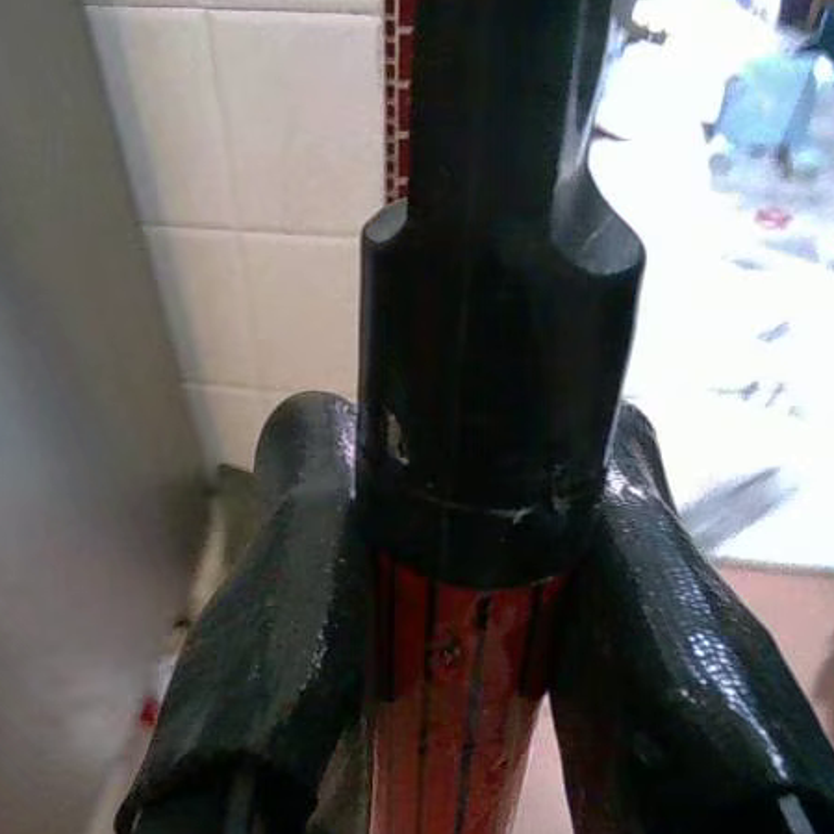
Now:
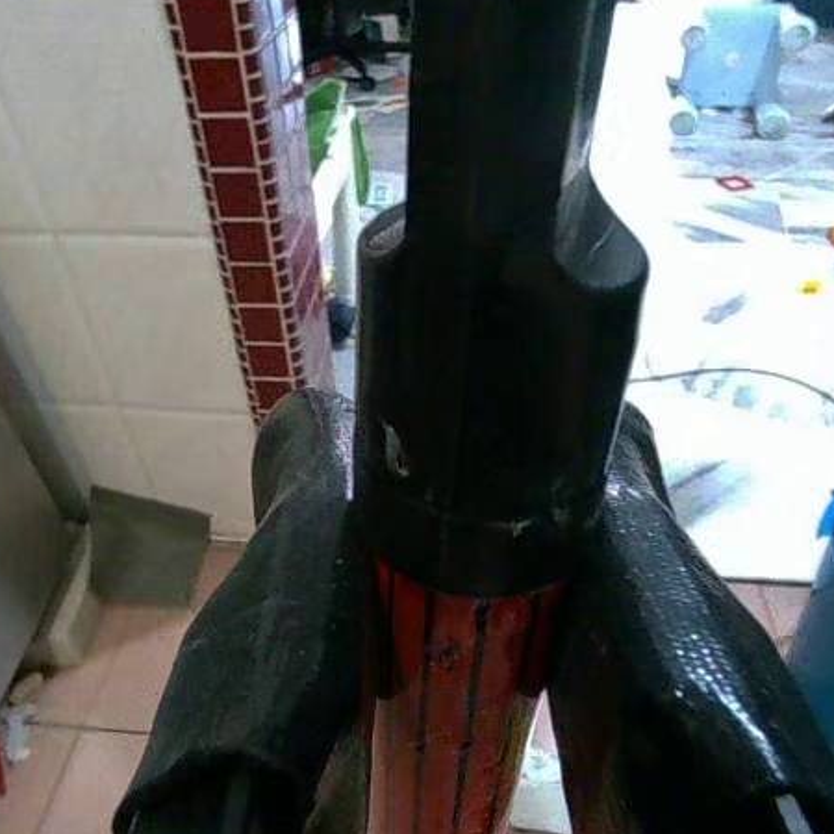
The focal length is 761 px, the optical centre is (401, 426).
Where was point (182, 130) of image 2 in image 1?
[376, 145]
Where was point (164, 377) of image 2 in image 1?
[309, 363]
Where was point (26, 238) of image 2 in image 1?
[211, 233]
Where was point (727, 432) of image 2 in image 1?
[783, 440]
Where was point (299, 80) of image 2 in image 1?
hidden
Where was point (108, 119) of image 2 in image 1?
[312, 133]
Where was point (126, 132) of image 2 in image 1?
[326, 144]
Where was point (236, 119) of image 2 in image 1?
hidden
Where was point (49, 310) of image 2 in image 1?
[216, 298]
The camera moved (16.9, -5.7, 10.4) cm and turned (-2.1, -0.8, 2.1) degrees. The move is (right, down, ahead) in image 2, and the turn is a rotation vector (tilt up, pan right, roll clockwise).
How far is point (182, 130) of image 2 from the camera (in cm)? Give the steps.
In image 1: (376, 145)
Lens distortion: small
With the camera's turn undone = (376, 145) rotated by (2.1, 0.8, -2.1) degrees = (375, 114)
Parallax in x = 375 − 182 = 193 px
Pixels from centre = 375 − 401 = -26 px
Depth = (focal length × move right − pixels from centre × move ahead) / parallax = (761 × 16.9 − (-26) × 10.4) / 193 = (12860.9 − (-270.4)) / 193 = 13131.3 / 193 = 68.0 cm
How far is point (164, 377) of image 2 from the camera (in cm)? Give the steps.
In image 1: (309, 363)
Lens distortion: small
With the camera's turn undone = (309, 363) rotated by (2.1, 0.8, -2.1) degrees = (317, 338)
Parallax in x = 317 − 164 = 153 px
Pixels from centre = 317 − 401 = -84 px
Depth = (focal length × move right − pixels from centre × move ahead) / parallax = (761 × 16.9 − (-84) × 10.4) / 153 = (12860.9 − (-873.6)) / 153 = 13734.5 / 153 = 89.8 cm
